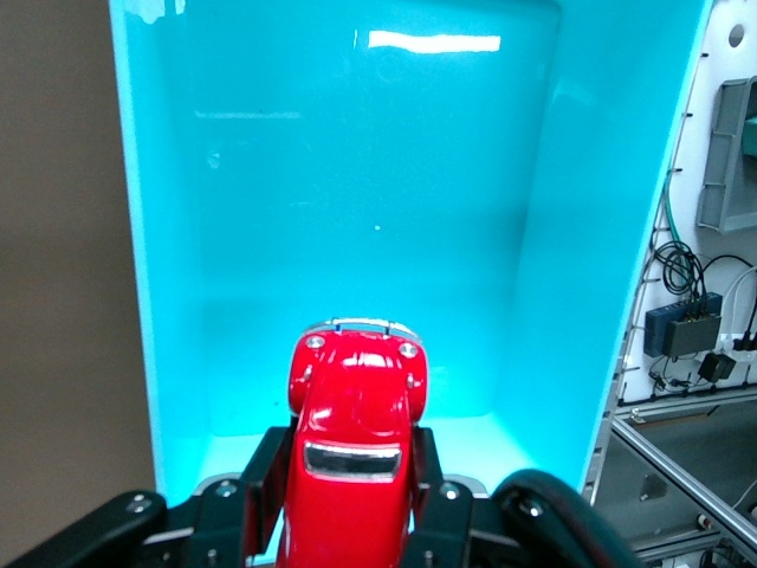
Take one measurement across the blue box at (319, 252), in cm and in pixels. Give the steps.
Physical size: about 23.2 cm
Edge pixels: (135, 252), (642, 252)
Size in pixels = 642 - 135 = 507 px
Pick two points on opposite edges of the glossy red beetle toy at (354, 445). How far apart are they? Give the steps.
Physical size: about 3.5 cm
Edge pixels: (294, 441), (411, 449)
Size in pixels = sqrt((411 - 294)^2 + (449 - 441)^2) = 117 px
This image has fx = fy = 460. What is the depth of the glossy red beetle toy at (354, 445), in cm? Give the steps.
Depth = focal length * physical size / size in pixels = 460 * 3.5 / 117 = 13.8 cm
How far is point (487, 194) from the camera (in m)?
0.301
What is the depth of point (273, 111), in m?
0.254
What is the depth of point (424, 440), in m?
0.146
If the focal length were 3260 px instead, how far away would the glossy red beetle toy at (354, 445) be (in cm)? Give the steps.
Depth = focal length * physical size / size in pixels = 3260 * 3.5 / 117 = 97.5 cm
